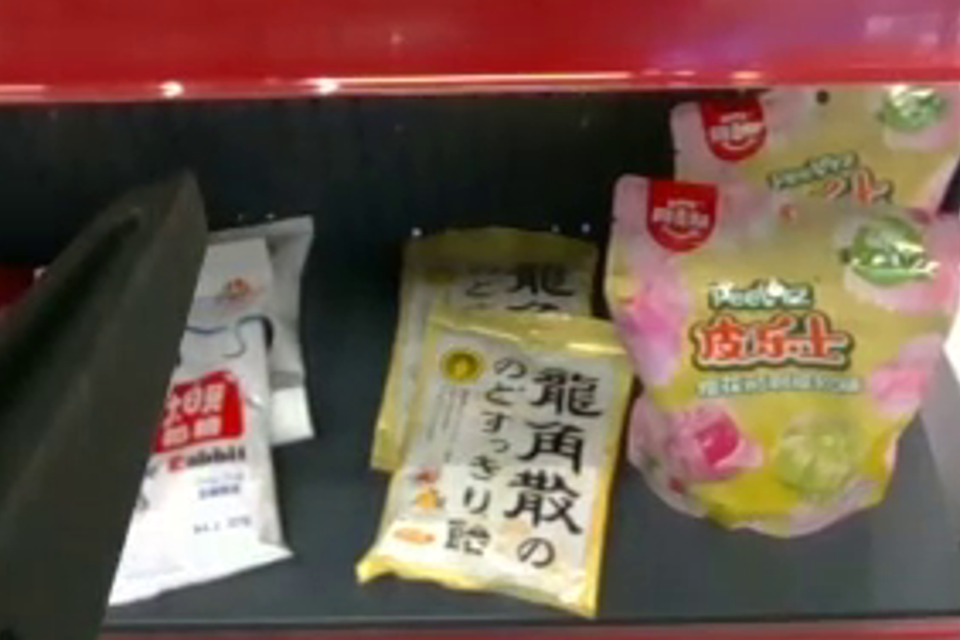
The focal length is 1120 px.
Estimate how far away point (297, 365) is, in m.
0.709
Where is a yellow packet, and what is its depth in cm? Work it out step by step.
Location: (502, 481)
Endpoints: (411, 439), (612, 472)
Span in pixels = sqrt((612 - 411)^2 + (472 - 439)^2) = 204 px
Real span ≈ 11.9 cm
Depth = focal length * real span / span in pixels = 1120 * 11.9 / 204 = 65.3 cm
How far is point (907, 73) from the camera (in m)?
0.313
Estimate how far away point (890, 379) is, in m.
0.577
